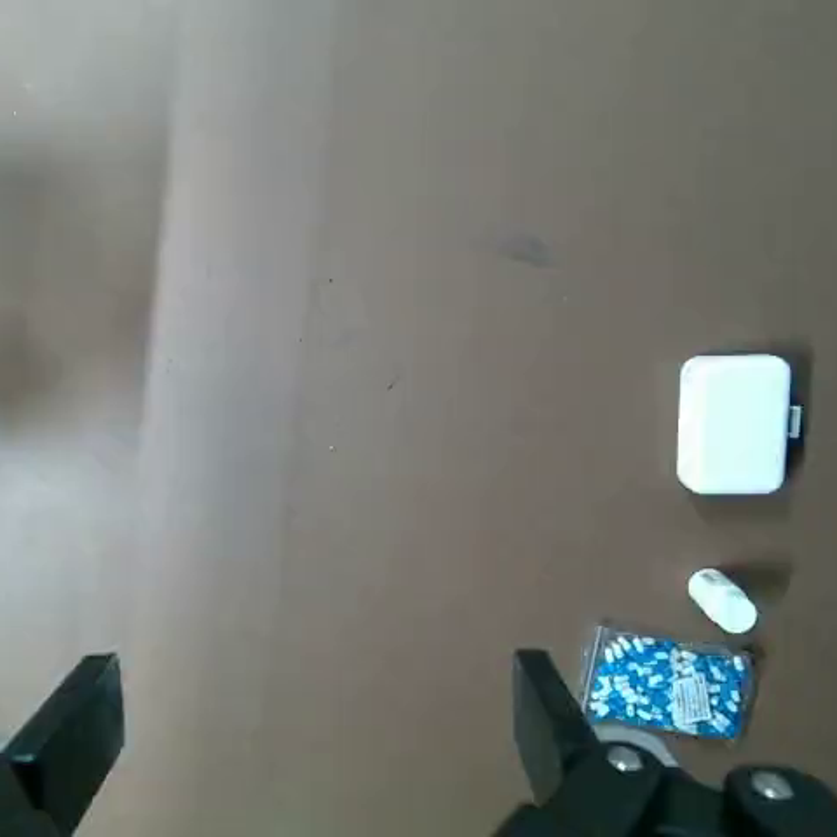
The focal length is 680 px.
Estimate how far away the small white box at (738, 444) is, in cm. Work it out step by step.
Physical size: about 10.7 cm
Endpoints: (738, 356), (738, 494)
Size in the image = 494 - 356 = 138 px
Distance from the camera = focal length * physical size / size in the image = 680 * 10.7 / 138 = 52.7 cm
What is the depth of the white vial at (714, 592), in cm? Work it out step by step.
Physical size: about 6.1 cm
Endpoints: (694, 572), (750, 628)
Size in the image = sqrt((750 - 694)^2 + (628 - 572)^2) = 79 px
Distance from the camera = focal length * physical size / size in the image = 680 * 6.1 / 79 = 52.5 cm
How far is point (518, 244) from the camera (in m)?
0.541
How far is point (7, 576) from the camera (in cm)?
63.1
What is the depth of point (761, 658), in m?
0.578
